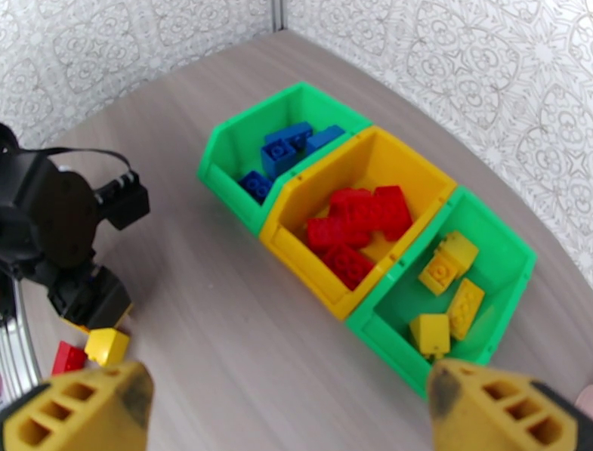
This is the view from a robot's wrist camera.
What's the straight distance from the yellow bin at pixel (296,257) over to the surface at (175,310)?
a: 9.0 cm
b: 22.6 cm
c: 14.3 cm
Answer: c
What is the distance between the camera and the yellow bin at pixel (296,257)?
a: 30.2 cm
b: 51.1 cm
c: 17.9 cm
Answer: a
Which is closer to where the photo was taken from, the surface at (175,310) or the surface at (307,93)?
a: the surface at (175,310)
b: the surface at (307,93)
Answer: a
Compute the depth of the surface at (142,384) in camera coordinates.
a: 39.0 cm
b: 3.9 cm
c: 18.0 cm
d: 8.3 cm
Answer: d
What is the Euclidean distance between the surface at (307,93) and the surface at (341,254)?
a: 21.3 cm
b: 13.3 cm
c: 8.3 cm
Answer: a
distance from camera to the surface at (169,99)?
a: 29.1 cm
b: 88.6 cm
c: 50.8 cm
Answer: c
what depth is the surface at (341,254) at
a: 32.6 cm
b: 10.5 cm
c: 57.3 cm
d: 18.5 cm
Answer: a
Can you measure the surface at (115,66) to the surface at (307,150)?
a: 158.1 cm
b: 50.9 cm
c: 89.7 cm
Answer: b
